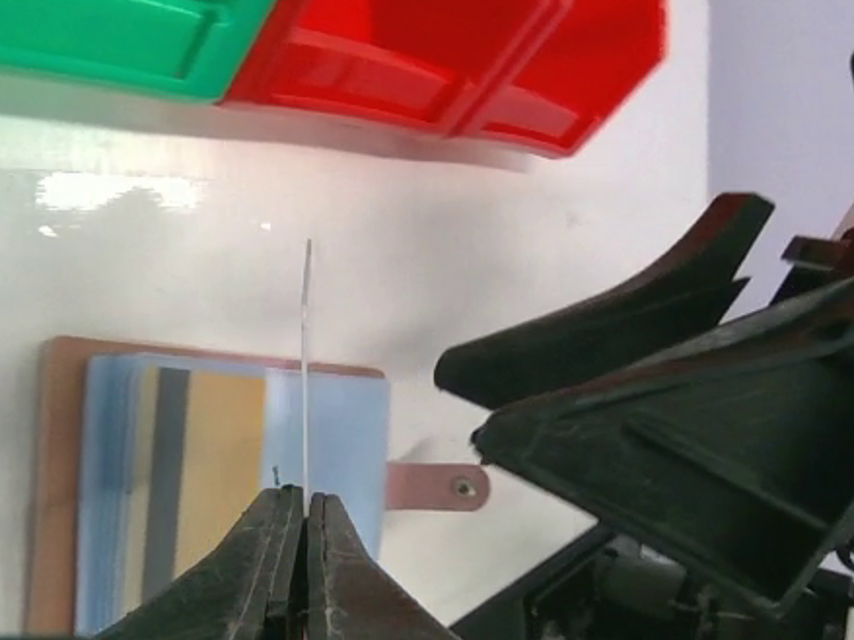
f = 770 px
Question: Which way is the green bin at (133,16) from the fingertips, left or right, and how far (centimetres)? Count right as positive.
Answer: -4.5

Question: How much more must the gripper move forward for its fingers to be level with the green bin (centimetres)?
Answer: 11.1

